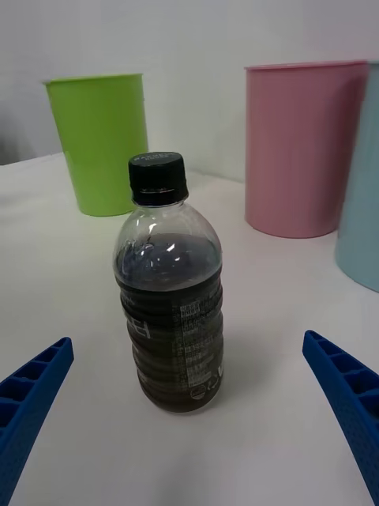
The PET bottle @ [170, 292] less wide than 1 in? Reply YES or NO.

NO.

